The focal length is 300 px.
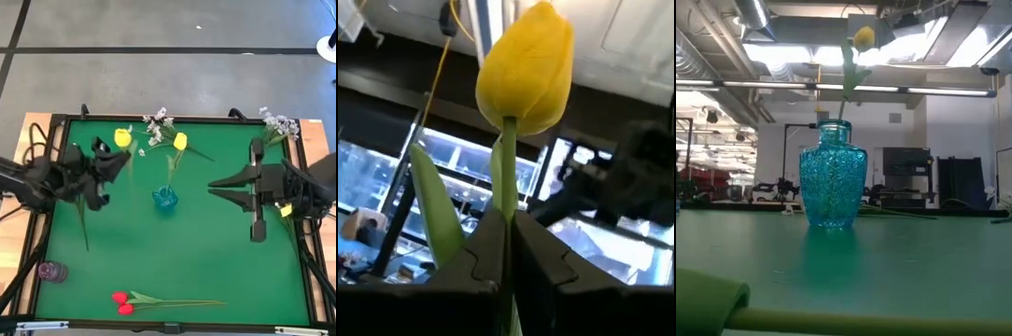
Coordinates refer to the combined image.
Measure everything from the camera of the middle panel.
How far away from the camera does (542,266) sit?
2.65 inches

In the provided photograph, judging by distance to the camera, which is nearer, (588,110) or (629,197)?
(629,197)

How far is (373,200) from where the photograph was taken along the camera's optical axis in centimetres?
334.0

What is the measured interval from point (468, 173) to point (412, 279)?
2214 mm

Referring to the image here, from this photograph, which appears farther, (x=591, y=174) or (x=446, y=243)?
(x=591, y=174)

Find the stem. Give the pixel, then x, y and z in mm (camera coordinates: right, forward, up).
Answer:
(504, 168), at (-1, 104, 0)

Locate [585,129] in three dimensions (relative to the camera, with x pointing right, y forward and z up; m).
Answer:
(0.864, 3.398, 0.423)

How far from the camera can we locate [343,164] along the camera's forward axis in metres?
3.36

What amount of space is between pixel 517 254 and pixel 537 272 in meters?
0.02

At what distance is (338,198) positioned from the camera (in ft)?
10.84

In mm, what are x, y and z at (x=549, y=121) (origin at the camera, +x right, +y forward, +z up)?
(16, 115, 18)

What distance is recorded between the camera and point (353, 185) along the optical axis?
10.966 feet

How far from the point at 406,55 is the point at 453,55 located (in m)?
0.56

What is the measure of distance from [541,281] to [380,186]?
142.23 inches

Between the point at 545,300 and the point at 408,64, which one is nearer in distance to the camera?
the point at 545,300

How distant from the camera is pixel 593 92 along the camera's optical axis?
348.2cm

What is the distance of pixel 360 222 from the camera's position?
3.03 meters

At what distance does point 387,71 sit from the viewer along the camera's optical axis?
346.4 centimetres
